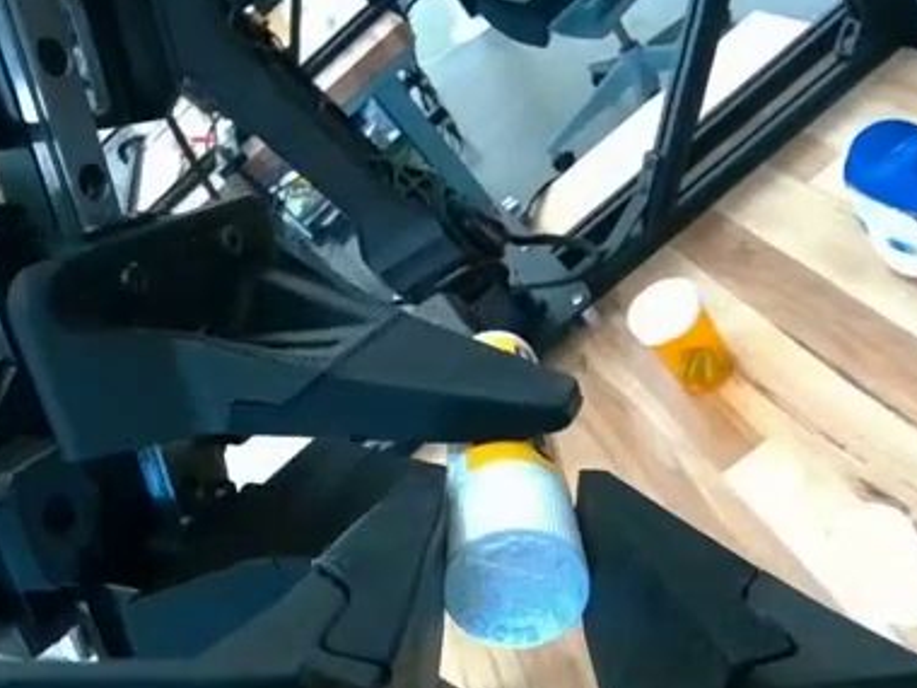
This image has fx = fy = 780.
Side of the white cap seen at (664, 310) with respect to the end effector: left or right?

Right

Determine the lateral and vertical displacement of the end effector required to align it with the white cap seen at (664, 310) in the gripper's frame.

Right by 12.0 centimeters and down by 7.2 centimeters

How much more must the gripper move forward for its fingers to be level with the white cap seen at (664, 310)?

37.0 centimeters

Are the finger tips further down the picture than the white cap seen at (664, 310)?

Yes

